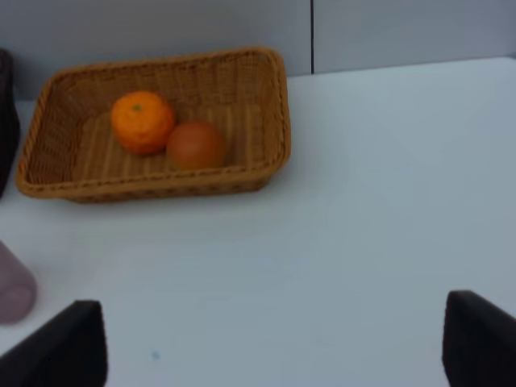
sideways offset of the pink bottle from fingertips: Left by 23.6 cm.
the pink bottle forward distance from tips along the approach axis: 31.1 cm.
